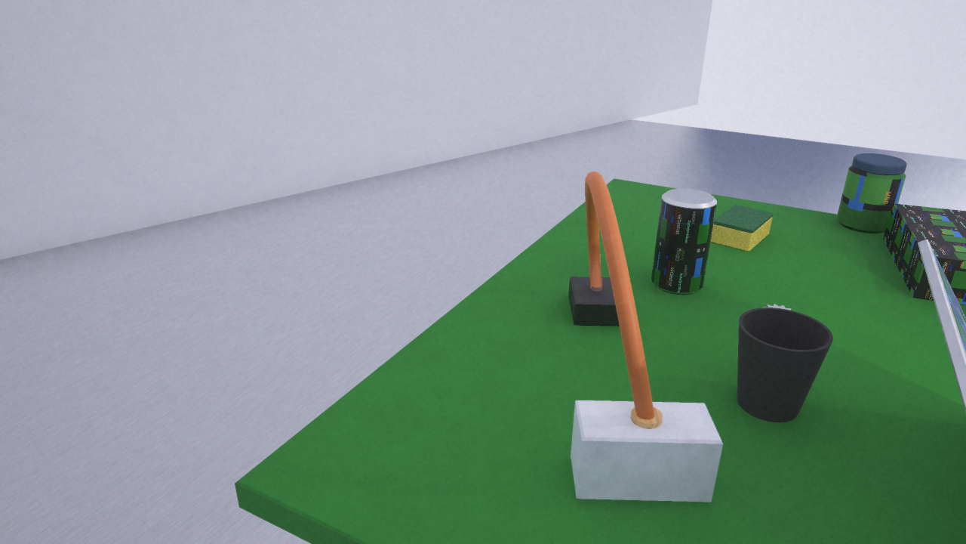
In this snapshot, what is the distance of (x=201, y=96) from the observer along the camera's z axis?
3173 mm

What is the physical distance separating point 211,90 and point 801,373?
318.3cm

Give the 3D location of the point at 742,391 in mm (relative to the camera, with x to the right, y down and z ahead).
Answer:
(244, 112, 634)

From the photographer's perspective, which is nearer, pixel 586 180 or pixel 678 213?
pixel 586 180

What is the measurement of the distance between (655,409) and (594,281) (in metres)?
0.284

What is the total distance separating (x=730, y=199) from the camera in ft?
3.917

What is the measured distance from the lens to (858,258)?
3.170 feet

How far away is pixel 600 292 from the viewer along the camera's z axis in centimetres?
79.4

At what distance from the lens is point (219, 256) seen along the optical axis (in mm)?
2909

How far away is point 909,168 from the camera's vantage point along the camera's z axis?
4.217m

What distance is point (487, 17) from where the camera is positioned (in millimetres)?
4117

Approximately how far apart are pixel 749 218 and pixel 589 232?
0.350 m

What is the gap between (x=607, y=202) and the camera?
1.723ft

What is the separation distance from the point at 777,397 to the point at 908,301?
367 millimetres

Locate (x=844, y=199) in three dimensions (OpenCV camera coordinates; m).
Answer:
(0.571, -0.115, 1.065)

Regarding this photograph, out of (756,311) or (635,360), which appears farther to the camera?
(756,311)

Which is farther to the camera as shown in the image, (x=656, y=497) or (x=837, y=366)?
(x=837, y=366)
